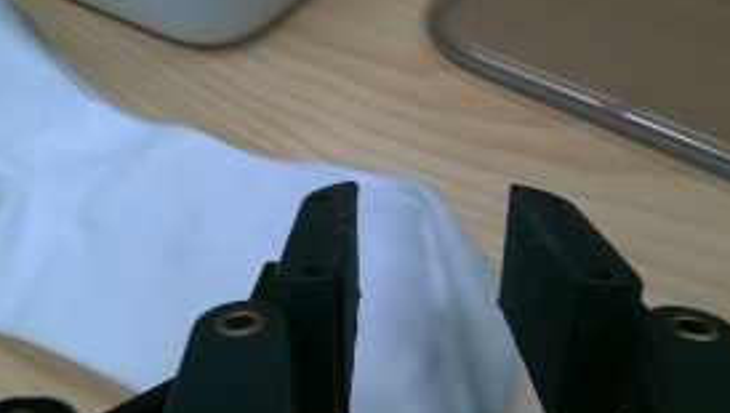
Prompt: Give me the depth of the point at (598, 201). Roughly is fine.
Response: Around 19 cm

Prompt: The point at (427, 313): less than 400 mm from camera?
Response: Yes

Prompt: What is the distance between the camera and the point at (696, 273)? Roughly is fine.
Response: Around 17 cm

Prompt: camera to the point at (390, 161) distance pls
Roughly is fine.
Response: Around 20 cm

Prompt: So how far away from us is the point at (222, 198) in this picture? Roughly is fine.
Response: Around 19 cm

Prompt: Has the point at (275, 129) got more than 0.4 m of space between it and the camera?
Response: No

